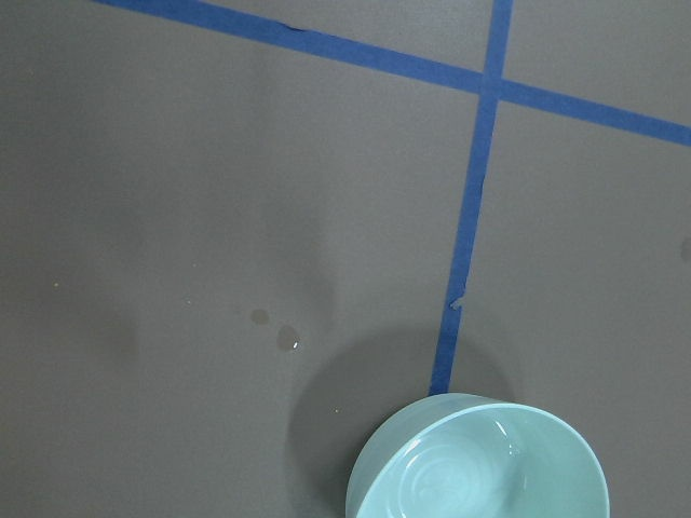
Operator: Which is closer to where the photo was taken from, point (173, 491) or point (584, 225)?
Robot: The nearer one is point (173, 491).
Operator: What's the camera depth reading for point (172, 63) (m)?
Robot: The depth is 0.201 meters.
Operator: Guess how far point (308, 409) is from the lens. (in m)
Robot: Depth: 0.228 meters.
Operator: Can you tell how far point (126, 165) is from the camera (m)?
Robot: That's 0.201 meters.
